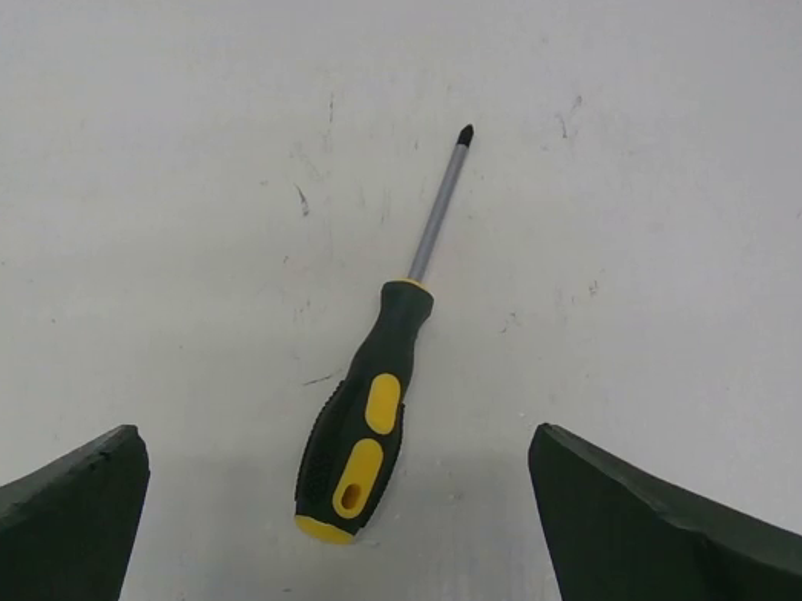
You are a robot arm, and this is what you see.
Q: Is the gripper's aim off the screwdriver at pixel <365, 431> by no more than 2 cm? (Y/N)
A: N
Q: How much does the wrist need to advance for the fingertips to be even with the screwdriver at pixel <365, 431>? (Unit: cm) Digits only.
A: 2.1
